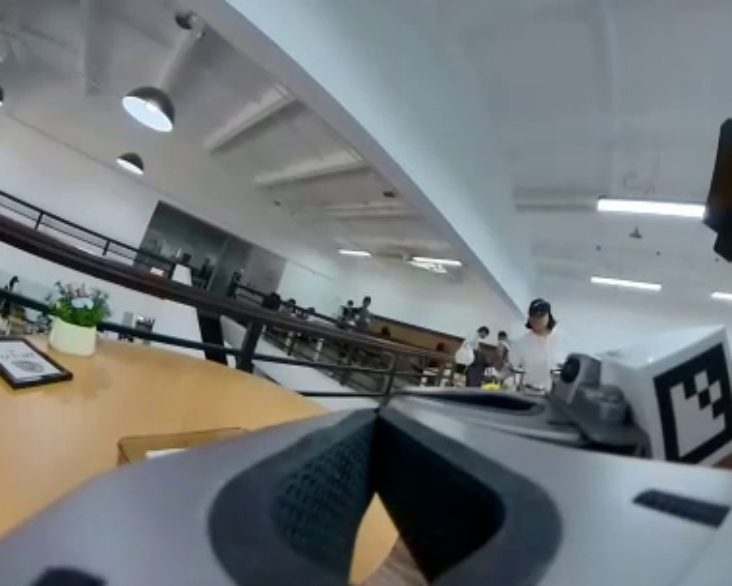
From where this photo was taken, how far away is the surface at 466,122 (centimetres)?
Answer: 234.5 centimetres
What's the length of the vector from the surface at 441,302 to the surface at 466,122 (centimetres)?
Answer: 393.1 centimetres
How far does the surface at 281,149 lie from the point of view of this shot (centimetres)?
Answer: 449.0 centimetres
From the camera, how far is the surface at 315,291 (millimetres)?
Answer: 6142 millimetres
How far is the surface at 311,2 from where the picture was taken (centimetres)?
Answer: 103.6 centimetres
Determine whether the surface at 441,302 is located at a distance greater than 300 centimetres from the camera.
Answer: yes
